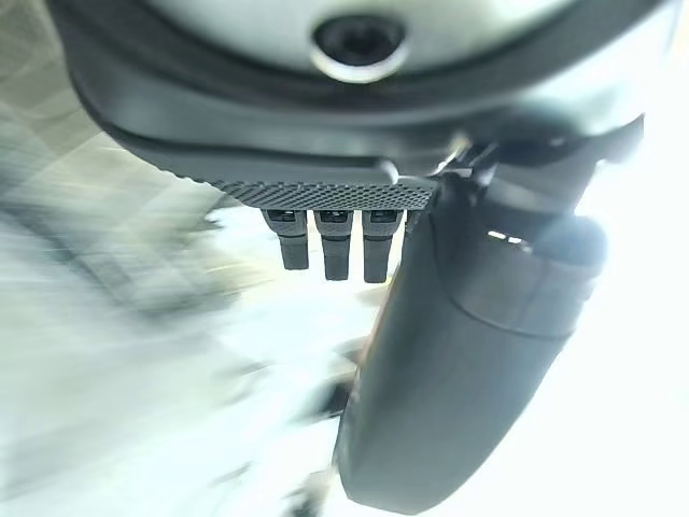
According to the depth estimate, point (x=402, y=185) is 0.072 m from the camera.
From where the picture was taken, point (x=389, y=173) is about 0.062 m away.
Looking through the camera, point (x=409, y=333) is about 0.073 m away.
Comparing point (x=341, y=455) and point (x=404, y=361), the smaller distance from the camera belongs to point (x=404, y=361).
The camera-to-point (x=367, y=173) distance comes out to 0.063 m.
